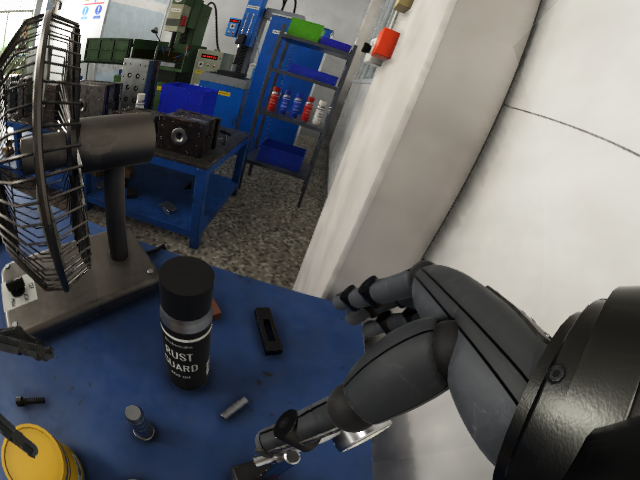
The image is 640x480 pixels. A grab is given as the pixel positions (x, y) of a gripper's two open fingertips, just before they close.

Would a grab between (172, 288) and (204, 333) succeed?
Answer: No

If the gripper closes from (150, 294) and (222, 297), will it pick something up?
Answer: Yes

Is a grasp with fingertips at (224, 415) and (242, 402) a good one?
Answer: No

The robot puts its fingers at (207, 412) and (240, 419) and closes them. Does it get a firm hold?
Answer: No

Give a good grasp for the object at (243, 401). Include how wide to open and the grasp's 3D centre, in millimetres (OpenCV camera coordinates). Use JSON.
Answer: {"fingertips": [[225, 400], [242, 417]], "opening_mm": 37, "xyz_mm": [-129, 252, 361]}

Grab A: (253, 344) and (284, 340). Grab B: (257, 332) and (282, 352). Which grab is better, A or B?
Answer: A

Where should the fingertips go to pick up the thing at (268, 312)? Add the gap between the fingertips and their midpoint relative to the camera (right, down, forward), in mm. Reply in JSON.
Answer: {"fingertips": [[253, 332], [280, 330]], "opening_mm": 54, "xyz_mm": [-98, 170, 506]}

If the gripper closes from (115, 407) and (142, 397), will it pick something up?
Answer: No

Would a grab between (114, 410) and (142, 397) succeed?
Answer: No

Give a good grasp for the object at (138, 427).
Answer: [[124, 429], [153, 414]]

